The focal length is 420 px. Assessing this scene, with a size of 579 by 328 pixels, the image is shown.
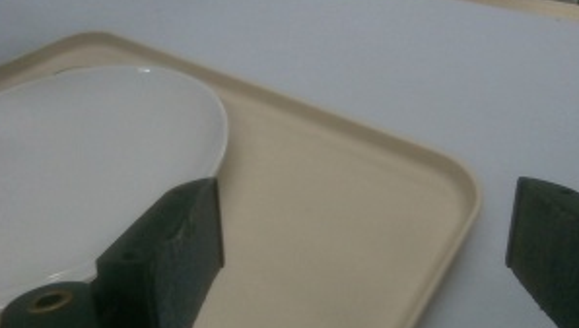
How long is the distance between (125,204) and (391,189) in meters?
0.149

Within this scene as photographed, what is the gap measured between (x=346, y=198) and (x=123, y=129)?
0.532 feet

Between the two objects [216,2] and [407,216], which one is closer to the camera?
[407,216]

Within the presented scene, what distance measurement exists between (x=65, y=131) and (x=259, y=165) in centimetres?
14.2

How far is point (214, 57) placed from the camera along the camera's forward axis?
360 millimetres

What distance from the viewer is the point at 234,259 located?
211 mm

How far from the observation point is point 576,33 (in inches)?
13.40

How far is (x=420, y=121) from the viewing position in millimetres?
275

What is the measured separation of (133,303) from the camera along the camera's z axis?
0.069 m

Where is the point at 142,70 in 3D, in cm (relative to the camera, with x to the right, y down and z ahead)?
(-11.2, -7.1, 33.7)

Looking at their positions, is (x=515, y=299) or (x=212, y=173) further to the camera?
(x=212, y=173)

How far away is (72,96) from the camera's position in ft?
1.084

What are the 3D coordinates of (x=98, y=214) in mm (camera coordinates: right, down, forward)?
(-105, 28, 242)

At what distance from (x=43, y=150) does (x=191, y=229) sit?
0.814 ft

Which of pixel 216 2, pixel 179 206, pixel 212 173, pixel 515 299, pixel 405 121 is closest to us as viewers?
pixel 179 206

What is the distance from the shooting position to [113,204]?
24.6cm

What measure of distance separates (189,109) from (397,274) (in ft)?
0.611

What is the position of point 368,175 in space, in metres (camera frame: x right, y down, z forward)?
(0.046, 0.007, 0.242)

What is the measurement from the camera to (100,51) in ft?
1.236

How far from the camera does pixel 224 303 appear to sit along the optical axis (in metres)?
0.194

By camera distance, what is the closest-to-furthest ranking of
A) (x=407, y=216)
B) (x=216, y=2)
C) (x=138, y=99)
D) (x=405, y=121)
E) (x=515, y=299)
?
(x=515, y=299) < (x=407, y=216) < (x=405, y=121) < (x=138, y=99) < (x=216, y=2)

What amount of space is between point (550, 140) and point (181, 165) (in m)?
0.229

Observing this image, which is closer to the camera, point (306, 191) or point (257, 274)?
point (257, 274)
